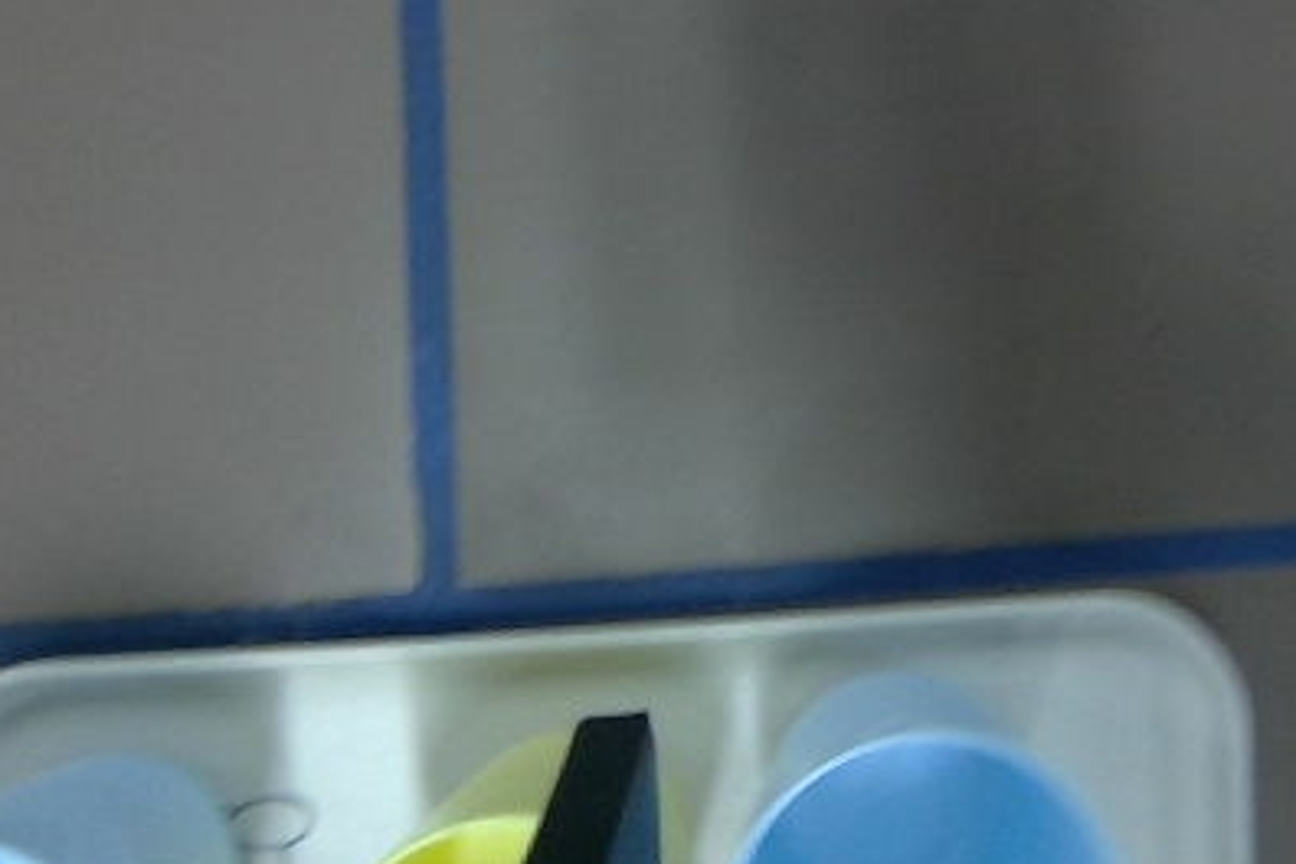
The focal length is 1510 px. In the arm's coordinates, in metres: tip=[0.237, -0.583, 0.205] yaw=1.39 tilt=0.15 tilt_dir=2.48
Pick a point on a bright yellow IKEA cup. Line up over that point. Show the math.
Bright yellow IKEA cup: at (472, 846)
Going straight down, the gripper lands at: (858, 491)
Offset right in the image ≈ -0.081 m
Offset up in the image ≈ -0.062 m
Image right, in the arm's axes = (cos(yaw), sin(yaw)) = (cos(1.39), sin(1.39)) = (0.180, 0.984)
Image up, in the arm's axes = (-sin(yaw), cos(yaw)) = (-0.984, 0.180)
Move = offset right × image right + offset up × image up = -0.081 × (0.180, 0.984) + (-0.062) × (-0.984, 0.180) = (0.046, -0.091) m
Target = tip + move = (0.237, -0.583) + (0.046, -0.091) = (0.283, -0.674) m
Length of the move = √(0.046² + (-0.091)²) = 0.102 m
Lined up to begin with (within 0.02 m)? 0.102 ≥ 0.02, so no
